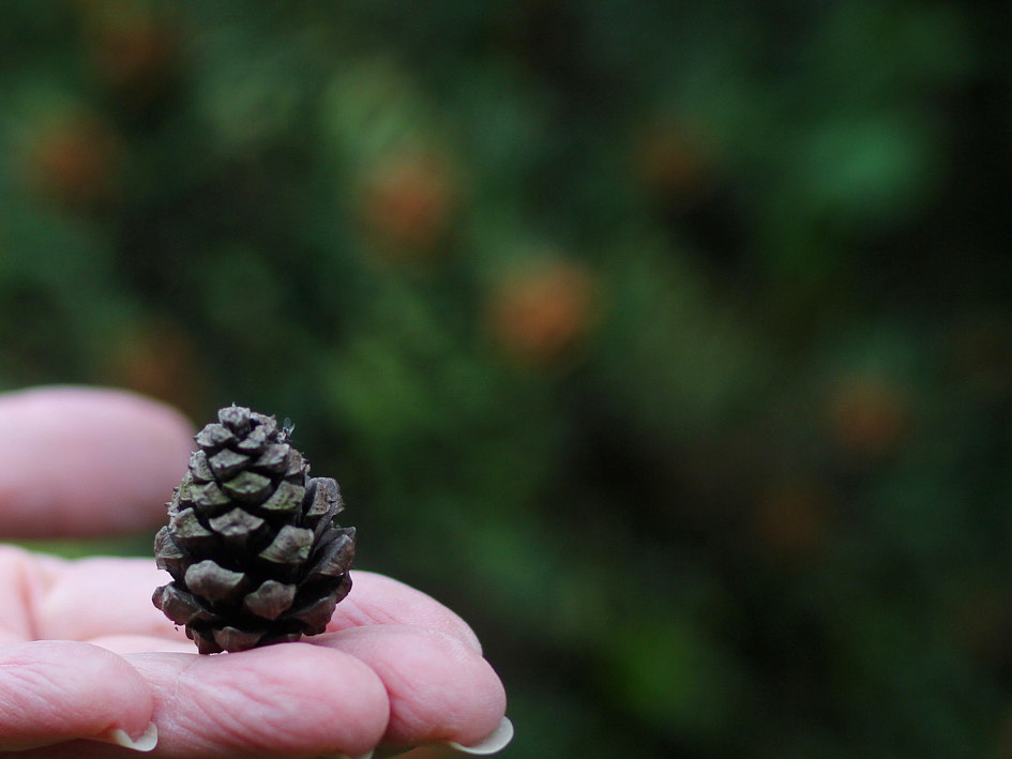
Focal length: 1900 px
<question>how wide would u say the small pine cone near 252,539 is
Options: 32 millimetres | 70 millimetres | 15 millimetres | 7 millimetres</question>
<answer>32 millimetres</answer>
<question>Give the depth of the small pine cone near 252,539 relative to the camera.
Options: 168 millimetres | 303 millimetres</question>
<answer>303 millimetres</answer>
